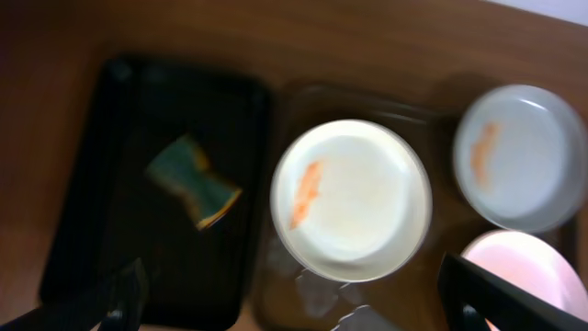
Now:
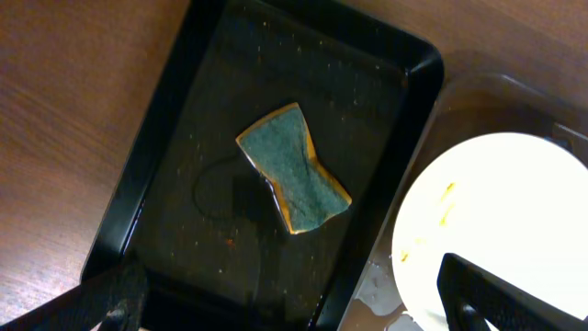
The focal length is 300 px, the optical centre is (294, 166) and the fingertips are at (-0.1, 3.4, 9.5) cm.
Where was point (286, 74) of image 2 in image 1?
[176, 117]
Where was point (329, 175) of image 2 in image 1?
[222, 178]
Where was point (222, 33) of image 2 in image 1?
[124, 103]
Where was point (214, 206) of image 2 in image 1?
[138, 219]
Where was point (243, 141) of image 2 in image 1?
[150, 167]
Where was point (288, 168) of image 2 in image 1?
[187, 179]
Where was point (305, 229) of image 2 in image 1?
[209, 217]
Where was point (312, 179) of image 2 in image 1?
[207, 182]
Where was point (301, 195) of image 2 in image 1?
[202, 195]
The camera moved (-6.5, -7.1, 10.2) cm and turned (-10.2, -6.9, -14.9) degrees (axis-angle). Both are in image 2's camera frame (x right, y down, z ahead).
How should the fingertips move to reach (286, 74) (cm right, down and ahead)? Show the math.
Match in image 1: (176, 117)
Lens distortion: small
Without the rotation = (176, 117) rotated by (10.2, 6.9, 14.9) degrees = (234, 38)
Shift in x = 234 - 286 = -52 px
Pixels from centre = 234 - 294 = -60 px
Depth = (focal length * move right - pixels from centre * move ahead) / shift = (300 * (-6.5) - (-60) * 10.2) / (-52) = (-1950 - (-612)) / (-52) = -1338 / (-52) = 25.7 cm
Right of the camera = (x - centre x) * depth / focal length = (286 - 294) * 25.7 / 300 = -0.7 cm
Down from the camera = (y - centre y) * depth / focal length = (74 - 166) * 25.7 / 300 = -7.9 cm
Offset = (right, down, depth) - fingertips = (-0.7, -7.9, 25.7) - (-0.1, 3.4, 9.5) = (-0.6, -11.3, 16.2) cm
Between the fingers? no
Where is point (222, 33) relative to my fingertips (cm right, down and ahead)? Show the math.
Match in image 1: (124, 103)
Lens distortion: small, but the point shifts too little to triangulate reliably
Depth ≈ 24.6 cm
Right of the camera = (x - centre x) * depth / focal length = (222 - 294) * 24.6 / 300 = -5.9 cm
Down from the camera = (y - centre y) * depth / focal length = (33 - 166) * 24.6 / 300 = -10.9 cm
Offset = (right, down, depth) - fingertips = (-5.9, -10.9, 24.6) - (-0.1, 3.4, 9.5) = (-5.8, -14.3, 15.1) cm
Between the fingers? no
